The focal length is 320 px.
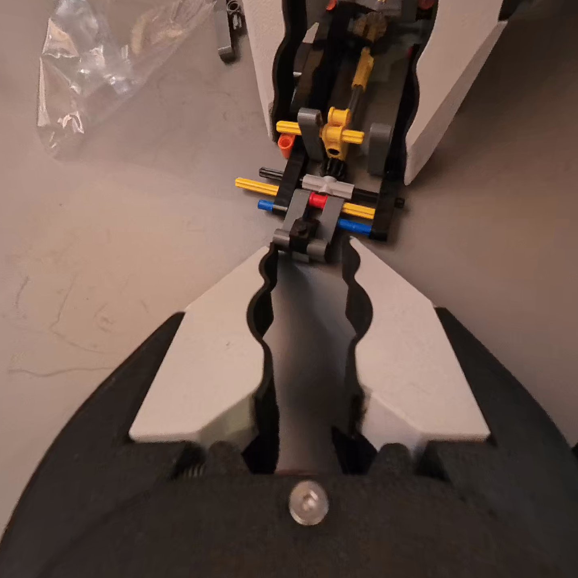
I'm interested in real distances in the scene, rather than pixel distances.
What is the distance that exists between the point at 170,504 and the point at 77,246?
168mm

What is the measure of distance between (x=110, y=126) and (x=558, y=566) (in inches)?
9.38

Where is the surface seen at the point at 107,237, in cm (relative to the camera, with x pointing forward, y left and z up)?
(17.7, 9.5, 2.9)

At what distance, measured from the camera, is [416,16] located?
0.154 metres

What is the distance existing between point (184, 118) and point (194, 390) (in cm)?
16.1

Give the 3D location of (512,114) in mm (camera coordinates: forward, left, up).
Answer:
(144, -107, 84)

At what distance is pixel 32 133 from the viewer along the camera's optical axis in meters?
0.197

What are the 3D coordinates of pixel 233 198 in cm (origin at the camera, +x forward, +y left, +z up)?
(16.6, 2.7, 4.8)

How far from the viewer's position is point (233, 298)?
9.9 centimetres

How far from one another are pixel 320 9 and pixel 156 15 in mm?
111

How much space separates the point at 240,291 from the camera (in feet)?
0.335

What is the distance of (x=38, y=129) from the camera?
19.6cm

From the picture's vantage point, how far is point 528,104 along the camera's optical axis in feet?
0.468

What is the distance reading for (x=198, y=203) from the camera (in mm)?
170

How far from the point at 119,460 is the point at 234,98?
0.578 feet

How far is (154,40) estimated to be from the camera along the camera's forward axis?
190mm

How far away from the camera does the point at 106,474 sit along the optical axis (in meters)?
0.060
